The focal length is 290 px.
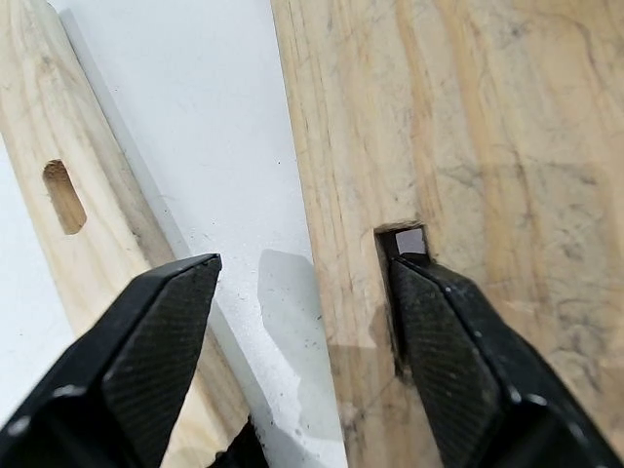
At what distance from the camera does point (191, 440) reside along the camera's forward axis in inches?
3.89

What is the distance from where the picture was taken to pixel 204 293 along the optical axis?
8.9 centimetres

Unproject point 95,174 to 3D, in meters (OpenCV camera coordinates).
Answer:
(-0.085, -0.030, 0.116)

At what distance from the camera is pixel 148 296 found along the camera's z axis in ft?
0.214

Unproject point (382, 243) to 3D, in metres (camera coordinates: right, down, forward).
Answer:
(0.023, -0.002, 0.097)

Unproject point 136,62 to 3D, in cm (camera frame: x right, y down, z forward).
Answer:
(-8.4, -8.9, 14.1)

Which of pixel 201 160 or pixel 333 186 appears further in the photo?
pixel 201 160

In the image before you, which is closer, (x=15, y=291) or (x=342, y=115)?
(x=342, y=115)

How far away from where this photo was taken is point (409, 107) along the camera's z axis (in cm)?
9.4

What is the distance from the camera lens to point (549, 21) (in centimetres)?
8.8

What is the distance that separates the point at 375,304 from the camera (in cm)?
9.2

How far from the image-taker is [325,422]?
0.112 m

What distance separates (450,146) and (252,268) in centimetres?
8.3

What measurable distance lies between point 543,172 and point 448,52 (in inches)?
1.90

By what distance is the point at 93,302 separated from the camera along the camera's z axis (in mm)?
112

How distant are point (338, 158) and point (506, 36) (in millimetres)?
63

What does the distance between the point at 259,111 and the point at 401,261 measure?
8.9 cm

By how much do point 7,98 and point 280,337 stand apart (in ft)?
0.532

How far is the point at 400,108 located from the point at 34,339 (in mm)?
183

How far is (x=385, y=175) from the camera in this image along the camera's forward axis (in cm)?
9.4

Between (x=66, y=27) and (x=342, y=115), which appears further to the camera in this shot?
(x=66, y=27)
